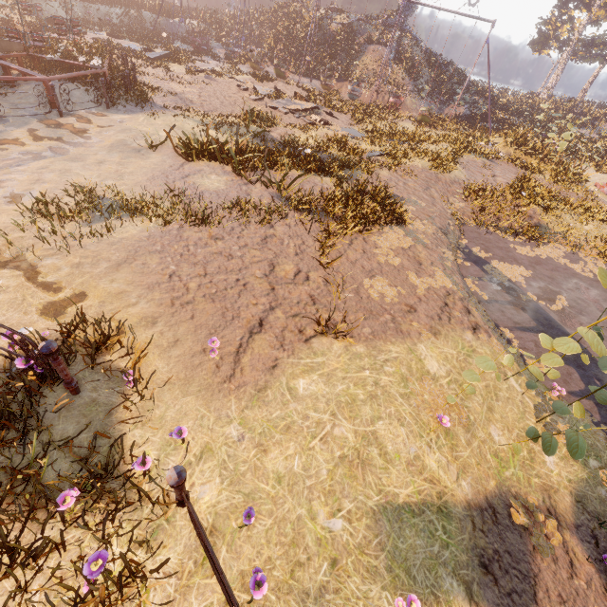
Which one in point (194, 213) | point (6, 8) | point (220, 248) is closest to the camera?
point (220, 248)

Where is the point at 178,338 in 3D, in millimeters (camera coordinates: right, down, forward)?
(-1926, 535, 4688)

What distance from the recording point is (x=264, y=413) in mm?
4070

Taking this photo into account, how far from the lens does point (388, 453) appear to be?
4.00 meters

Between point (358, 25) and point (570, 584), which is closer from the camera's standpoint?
point (570, 584)

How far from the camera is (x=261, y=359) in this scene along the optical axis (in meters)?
4.68

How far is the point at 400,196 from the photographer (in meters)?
9.68

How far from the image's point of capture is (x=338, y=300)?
19.8 ft

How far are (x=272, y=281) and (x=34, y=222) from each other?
177 inches

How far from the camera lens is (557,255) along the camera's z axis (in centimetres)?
1092

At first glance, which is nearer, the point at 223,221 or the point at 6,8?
the point at 223,221

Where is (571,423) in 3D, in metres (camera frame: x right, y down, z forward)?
(4.79, 2.15, 5.43)

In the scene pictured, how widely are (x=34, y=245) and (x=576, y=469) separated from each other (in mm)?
9986

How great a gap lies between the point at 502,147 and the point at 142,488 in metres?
25.6

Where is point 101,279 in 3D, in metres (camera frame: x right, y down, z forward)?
(-3.52, -0.42, 5.27)

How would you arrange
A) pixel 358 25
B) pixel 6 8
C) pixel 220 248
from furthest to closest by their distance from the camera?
pixel 358 25 > pixel 6 8 > pixel 220 248

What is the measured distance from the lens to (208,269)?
6.02 metres

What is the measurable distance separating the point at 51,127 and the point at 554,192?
19.5 metres

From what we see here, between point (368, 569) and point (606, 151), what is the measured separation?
37.1 meters

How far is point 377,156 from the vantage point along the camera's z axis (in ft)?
44.4

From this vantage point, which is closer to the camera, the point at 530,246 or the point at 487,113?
the point at 530,246

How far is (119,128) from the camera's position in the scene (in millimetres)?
10172

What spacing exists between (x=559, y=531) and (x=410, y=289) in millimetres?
4478
